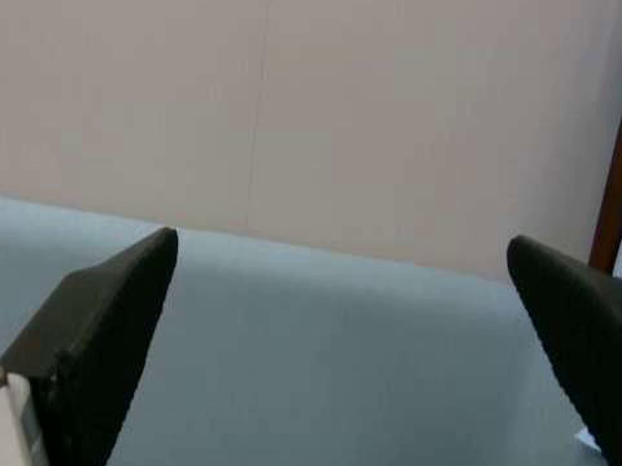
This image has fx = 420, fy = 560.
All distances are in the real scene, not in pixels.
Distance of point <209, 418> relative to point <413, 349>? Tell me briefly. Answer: The distance from point <413, 349> to point <209, 418> is 37.2 cm.
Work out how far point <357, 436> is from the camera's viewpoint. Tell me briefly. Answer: The range from the camera to point <357, 436> is 76.0 cm.
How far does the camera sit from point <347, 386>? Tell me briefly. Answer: In camera coordinates, point <347, 386> has a depth of 74.7 cm.
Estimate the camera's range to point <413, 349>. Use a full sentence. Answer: The estimated depth of point <413, 349> from the camera is 76.0 cm.
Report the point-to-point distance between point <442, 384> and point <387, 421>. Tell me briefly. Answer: The Euclidean distance from point <442, 384> to point <387, 421> measures 11.4 cm.
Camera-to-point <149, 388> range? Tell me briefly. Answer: From the lens, point <149, 388> is about 68.8 cm away.
